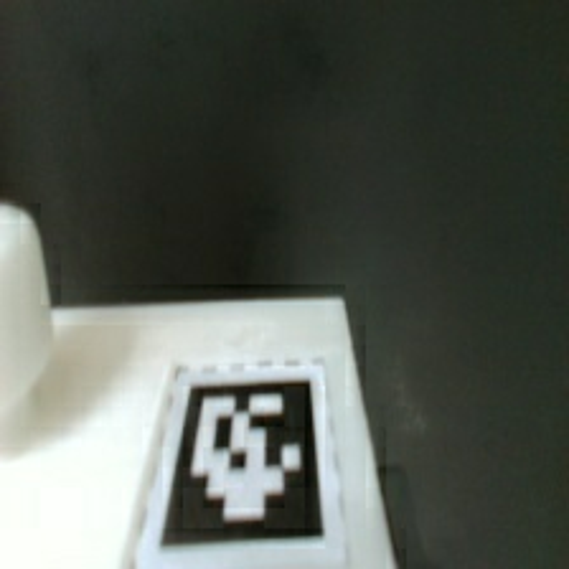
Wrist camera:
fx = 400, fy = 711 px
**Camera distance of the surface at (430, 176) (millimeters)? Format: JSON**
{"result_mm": 133}

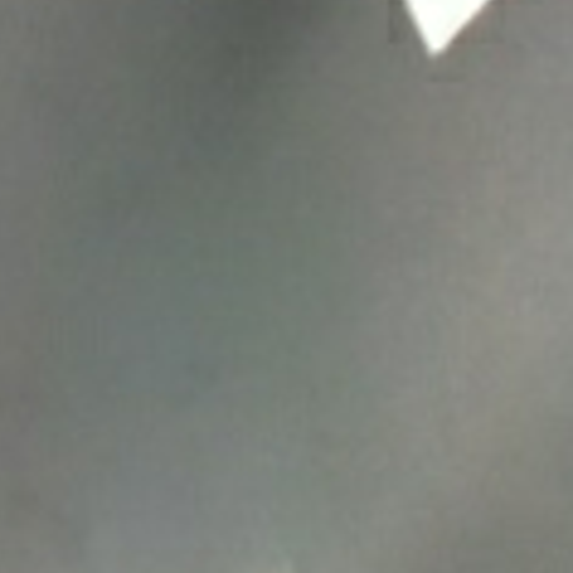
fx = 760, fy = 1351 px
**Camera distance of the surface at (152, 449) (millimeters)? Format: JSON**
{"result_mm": 141}

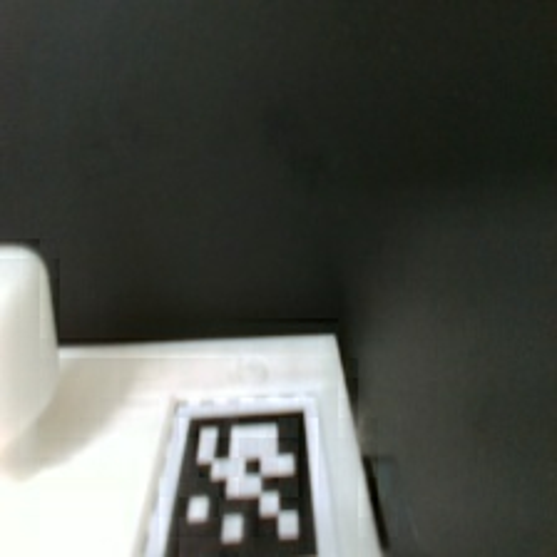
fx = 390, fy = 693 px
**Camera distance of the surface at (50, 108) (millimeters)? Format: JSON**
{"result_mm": 78}

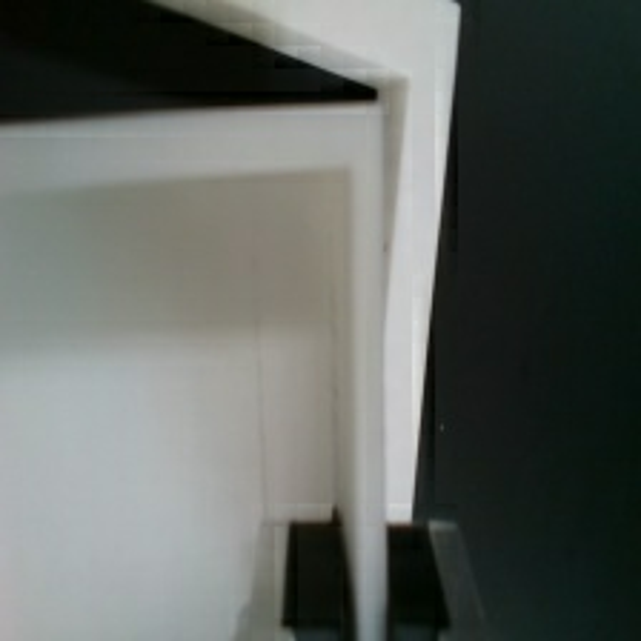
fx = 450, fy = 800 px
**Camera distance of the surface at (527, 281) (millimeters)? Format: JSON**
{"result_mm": 234}

